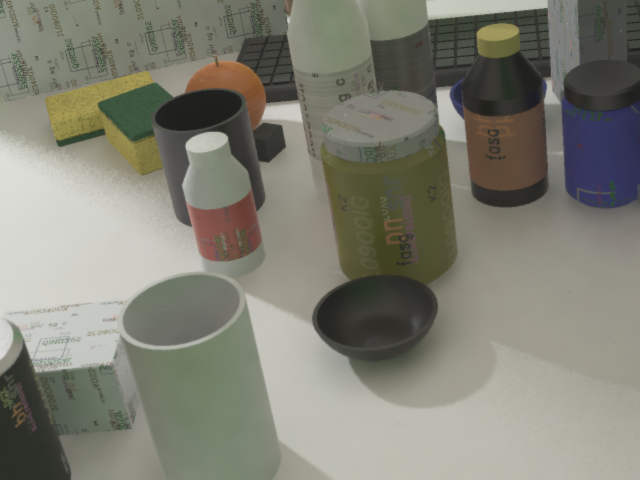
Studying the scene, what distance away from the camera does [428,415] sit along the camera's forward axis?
2.310 feet

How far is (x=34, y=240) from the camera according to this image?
0.95m

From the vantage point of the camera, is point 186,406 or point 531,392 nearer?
point 186,406

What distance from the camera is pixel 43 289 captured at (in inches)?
34.96

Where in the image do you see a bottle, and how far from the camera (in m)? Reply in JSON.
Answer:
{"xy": [504, 122], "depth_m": 0.847}

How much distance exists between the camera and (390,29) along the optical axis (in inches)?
34.99

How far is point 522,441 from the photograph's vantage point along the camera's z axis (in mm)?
673

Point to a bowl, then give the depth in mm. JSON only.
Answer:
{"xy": [375, 316], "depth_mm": 788}

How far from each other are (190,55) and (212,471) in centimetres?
64.5

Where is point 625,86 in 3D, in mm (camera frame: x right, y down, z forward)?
(210, -106, 814)

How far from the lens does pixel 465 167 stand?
0.94m

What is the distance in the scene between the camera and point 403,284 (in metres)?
0.79

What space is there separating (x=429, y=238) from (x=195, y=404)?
0.771 ft

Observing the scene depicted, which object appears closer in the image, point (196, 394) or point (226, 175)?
point (196, 394)

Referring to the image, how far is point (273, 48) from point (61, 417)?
1.769 ft

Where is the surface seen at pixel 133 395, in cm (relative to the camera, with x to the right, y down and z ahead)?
(-11.8, 9.8, 74.5)

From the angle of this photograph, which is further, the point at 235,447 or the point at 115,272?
the point at 115,272

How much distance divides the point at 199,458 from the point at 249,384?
0.05 meters

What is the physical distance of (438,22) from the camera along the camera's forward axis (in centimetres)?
116.5
